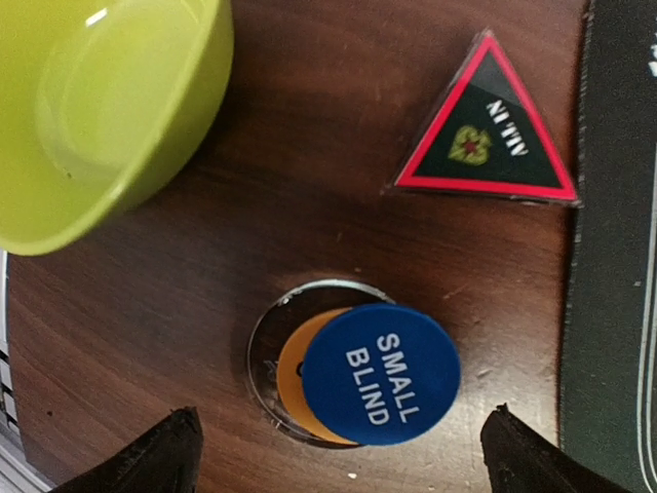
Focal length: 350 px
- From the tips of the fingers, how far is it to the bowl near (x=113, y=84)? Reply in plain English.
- My estimate: 14.6 cm.
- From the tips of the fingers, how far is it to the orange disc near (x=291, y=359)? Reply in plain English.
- My estimate: 2.8 cm.
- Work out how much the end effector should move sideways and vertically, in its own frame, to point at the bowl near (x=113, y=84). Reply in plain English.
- The gripper should go 8.7 cm left and 10.4 cm up.
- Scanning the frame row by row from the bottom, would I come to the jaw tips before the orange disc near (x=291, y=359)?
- Yes.
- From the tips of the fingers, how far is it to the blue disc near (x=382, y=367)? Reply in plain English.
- My estimate: 2.4 cm.
